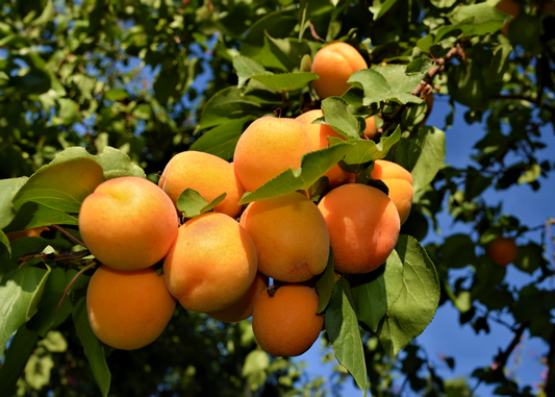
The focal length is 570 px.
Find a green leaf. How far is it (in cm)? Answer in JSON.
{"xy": [410, 298], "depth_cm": 31.6}
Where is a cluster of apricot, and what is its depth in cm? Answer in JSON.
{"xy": [235, 240], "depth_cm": 27.0}
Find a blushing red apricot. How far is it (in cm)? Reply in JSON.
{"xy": [210, 263], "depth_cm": 26.6}
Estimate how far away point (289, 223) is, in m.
0.28
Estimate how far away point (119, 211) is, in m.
0.26
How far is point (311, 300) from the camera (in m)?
0.30
